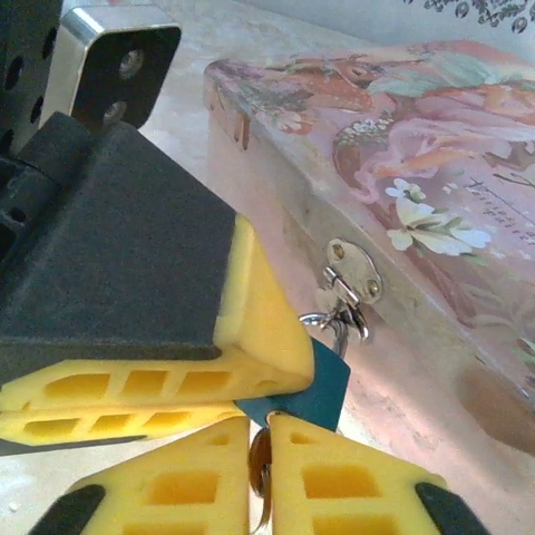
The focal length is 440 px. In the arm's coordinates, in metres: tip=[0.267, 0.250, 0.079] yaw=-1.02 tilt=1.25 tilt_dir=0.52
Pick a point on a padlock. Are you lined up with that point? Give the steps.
Padlock: at (322, 385)
Spot straight below the gripper: (259, 437)
Gap right in the image ≈ 0.015 m
Gap up in the image ≈ 0.012 m
Image right, in the arm's axes = (cos(yaw), sin(yaw)) = (cos(-1.02), sin(-1.02)) = (0.523, -0.852)
Image up, in the arm's axes = (-sin(yaw), cos(yaw)) = (0.852, 0.523)
Move = gap right * image right + gap up * image up = 0.015 * (0.523, -0.852) + 0.012 * (0.852, 0.523) = (0.018, -0.007) m
New position = tip + move = (0.267, 0.250) + (0.018, -0.007) = (0.285, 0.243) m
Length of the move = sqrt(0.018^2 + (-0.007)^2) = 0.019 m
Lined up (within 0.02 m)? 0.019 < 0.02, so yes
